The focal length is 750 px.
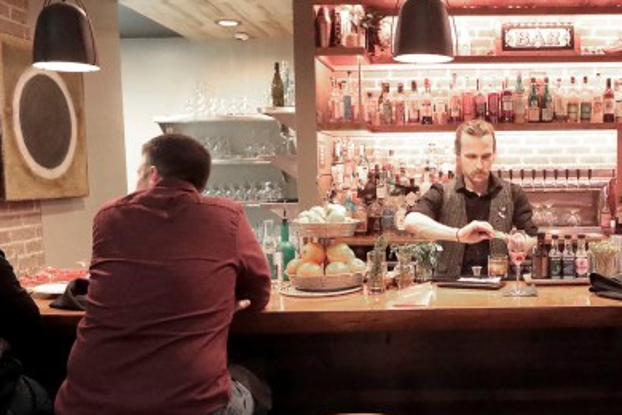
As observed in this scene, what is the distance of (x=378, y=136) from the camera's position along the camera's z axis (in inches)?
243

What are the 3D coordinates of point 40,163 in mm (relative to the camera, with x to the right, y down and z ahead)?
(-1735, -273, 5541)

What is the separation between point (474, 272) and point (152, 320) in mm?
1466

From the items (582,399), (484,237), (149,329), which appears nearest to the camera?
(149,329)

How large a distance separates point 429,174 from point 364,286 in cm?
322

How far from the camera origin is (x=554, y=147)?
5815mm

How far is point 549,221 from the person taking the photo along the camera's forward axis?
18.1 feet

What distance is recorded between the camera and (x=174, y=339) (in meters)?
2.21

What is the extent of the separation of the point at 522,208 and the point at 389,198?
64.9 inches

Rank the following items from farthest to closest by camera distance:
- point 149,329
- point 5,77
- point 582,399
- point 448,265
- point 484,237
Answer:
point 5,77 → point 448,265 → point 484,237 → point 582,399 → point 149,329

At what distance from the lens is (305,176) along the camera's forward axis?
592cm

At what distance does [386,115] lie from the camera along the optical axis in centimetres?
588

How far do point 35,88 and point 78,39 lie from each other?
1884mm

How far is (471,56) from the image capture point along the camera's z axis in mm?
5678

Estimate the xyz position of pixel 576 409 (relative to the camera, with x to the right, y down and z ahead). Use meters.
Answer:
(0.99, 0.76, 2.67)

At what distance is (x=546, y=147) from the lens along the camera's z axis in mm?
5825

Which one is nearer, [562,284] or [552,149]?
[562,284]

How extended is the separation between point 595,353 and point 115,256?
167 cm

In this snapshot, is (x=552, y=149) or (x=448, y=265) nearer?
(x=448, y=265)

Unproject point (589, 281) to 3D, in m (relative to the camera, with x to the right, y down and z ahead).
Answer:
(1.06, 0.28, 2.73)

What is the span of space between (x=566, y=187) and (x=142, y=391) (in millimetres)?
4168

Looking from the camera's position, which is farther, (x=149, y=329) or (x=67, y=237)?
(x=67, y=237)

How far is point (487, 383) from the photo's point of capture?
273 cm
